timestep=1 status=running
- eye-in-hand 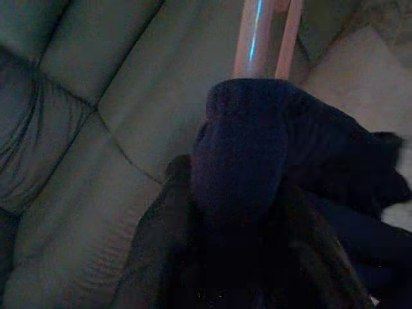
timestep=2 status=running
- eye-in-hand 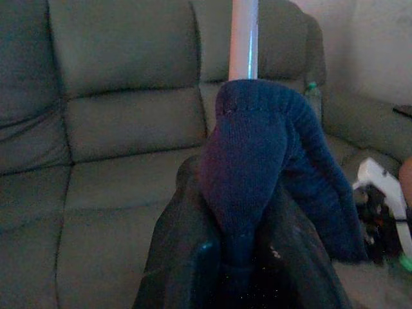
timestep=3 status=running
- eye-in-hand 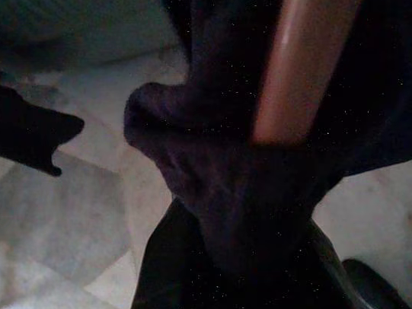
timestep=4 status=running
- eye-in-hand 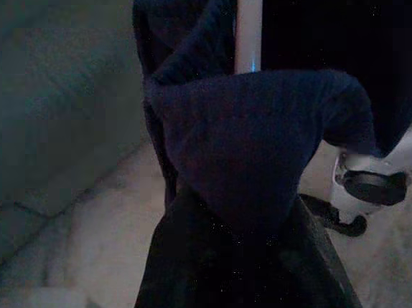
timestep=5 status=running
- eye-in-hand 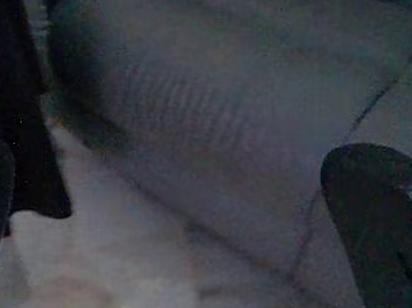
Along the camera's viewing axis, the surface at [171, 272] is 86 centimeters out.
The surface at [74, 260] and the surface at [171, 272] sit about 17 centimeters from each other.
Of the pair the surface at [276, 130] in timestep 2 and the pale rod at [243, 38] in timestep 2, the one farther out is the pale rod at [243, 38] in timestep 2.
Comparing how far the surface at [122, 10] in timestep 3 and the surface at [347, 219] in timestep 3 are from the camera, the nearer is the surface at [122, 10] in timestep 3.
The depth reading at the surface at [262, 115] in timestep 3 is 5 centimeters.
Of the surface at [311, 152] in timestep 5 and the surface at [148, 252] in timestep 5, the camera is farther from the surface at [148, 252] in timestep 5.
